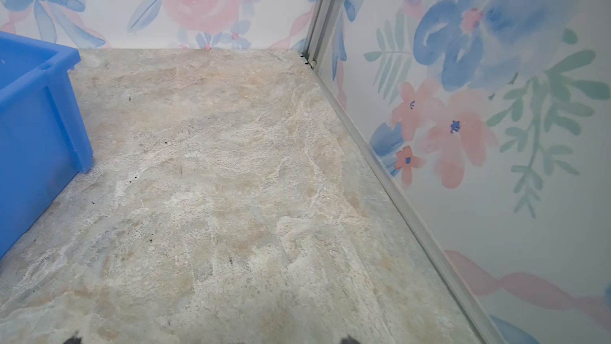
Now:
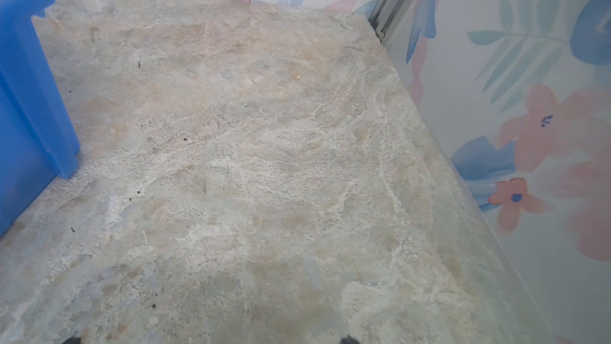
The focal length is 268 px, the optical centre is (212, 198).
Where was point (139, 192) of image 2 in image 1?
[136, 177]
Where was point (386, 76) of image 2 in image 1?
[311, 90]
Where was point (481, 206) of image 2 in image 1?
[391, 172]
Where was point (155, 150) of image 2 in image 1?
[145, 151]
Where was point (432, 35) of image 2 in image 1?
[345, 58]
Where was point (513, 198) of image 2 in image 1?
[406, 161]
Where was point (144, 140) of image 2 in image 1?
[137, 145]
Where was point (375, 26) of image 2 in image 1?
[307, 57]
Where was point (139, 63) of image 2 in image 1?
[130, 98]
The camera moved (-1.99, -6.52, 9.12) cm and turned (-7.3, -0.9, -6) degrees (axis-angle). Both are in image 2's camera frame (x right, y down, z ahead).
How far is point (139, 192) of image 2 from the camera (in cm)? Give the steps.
Same point in image 1: (136, 177)
Lens distortion: small
Without the rotation = (136, 177) rotated by (7.3, 0.9, 6) degrees = (143, 135)
Parallax in y = 135 - 192 = -57 px
Pixels from centre = 135 - 198 = -63 px
Depth = (focal length × move down - pixels from centre × move ahead) / parallax = (268 × (-6.52) - (-63) × 9.12) / (-57) = (-1747.36 - (-574.56)) / (-57) = -1172.8 / (-57) = 20.6 cm
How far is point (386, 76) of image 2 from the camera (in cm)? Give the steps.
Same point in image 1: (311, 90)
Lens distortion: small, but non-square pixels can throw off triangulation
Depth by eye ≈ 32.1 cm
